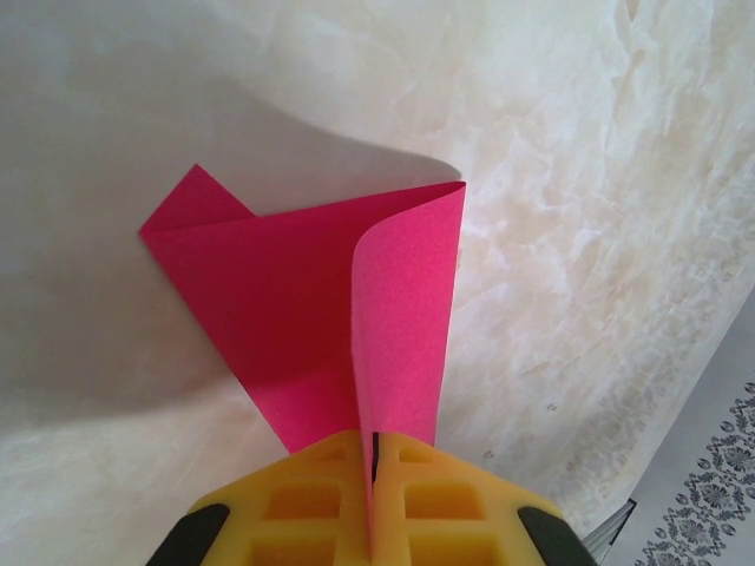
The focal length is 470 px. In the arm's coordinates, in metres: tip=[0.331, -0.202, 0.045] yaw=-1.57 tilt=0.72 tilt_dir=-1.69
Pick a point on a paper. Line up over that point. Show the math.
Paper: at (321, 303)
Going straight down, the gripper lands at: (299, 386)
Error right in the picture ~ 0.007 m
Error up in the picture ~ 0.020 m
Picture right, in the arm's axes = (cos(yaw), sin(yaw)) = (cos(-1.57), sin(-1.57)) = (0.001, -1.000)
Picture up, in the arm's axes = (-sin(yaw), cos(yaw)) = (1.000, 0.001)
Move = error right * picture right + error up * picture up = 0.007 * (0.001, -1.000) + 0.020 * (1.000, 0.001) = (0.020, -0.007) m
Goal = tip + move = (0.331, -0.202) + (0.020, -0.007) = (0.351, -0.209) m
Length of the move = sqrt(0.020**2 + (-0.007)**2) = 0.021 m
Lined up to begin with (within 0.02 m)? 0.021 >= 0.02, so no
